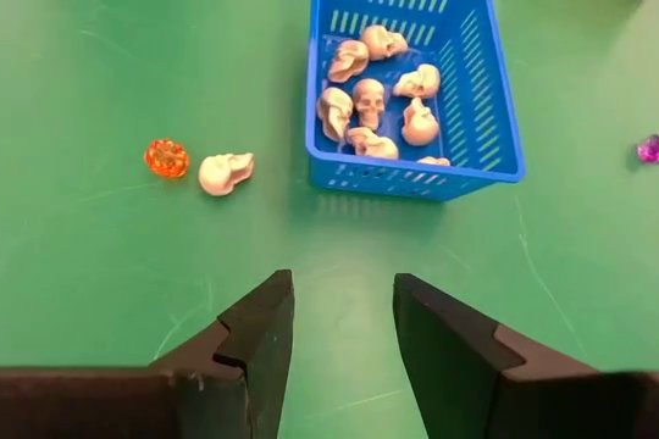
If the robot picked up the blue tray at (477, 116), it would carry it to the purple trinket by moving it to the right in the frame.
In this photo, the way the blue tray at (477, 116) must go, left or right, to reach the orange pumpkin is left.
